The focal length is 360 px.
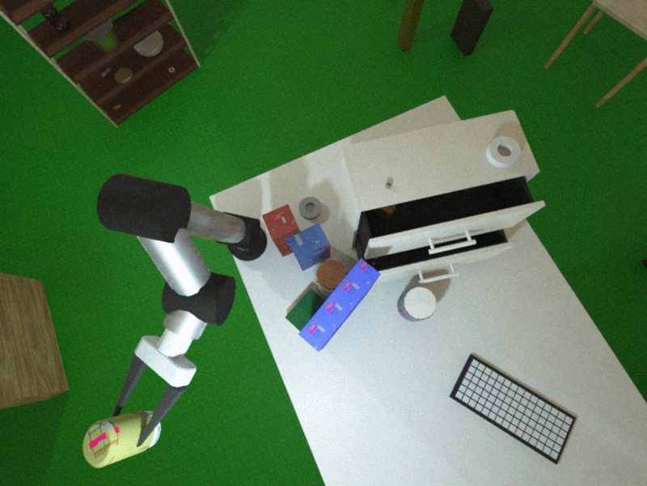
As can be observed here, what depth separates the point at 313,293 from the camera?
1.02 meters

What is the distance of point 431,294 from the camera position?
938 mm

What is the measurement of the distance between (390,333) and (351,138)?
63.7cm

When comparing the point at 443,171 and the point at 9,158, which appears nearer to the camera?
the point at 443,171

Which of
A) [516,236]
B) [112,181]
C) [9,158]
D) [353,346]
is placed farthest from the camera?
[9,158]

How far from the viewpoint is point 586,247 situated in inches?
74.98

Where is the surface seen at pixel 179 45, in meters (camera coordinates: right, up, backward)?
(-0.846, 1.160, -2.100)

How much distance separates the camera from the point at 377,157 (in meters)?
0.80

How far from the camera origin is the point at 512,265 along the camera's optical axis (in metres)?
1.06

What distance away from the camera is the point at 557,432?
0.93 meters

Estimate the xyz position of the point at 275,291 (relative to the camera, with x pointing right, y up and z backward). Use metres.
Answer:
(-0.143, -0.143, -1.062)

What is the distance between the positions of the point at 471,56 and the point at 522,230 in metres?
1.66

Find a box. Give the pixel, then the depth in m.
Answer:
(340, 305), 0.732 m

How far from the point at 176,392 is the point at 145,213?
0.31 meters

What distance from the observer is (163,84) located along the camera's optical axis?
7.374ft

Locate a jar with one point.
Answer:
(118,438)

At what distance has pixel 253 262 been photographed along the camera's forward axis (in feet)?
3.57

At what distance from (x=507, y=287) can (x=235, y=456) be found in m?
1.46

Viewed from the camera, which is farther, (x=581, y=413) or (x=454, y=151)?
(x=581, y=413)
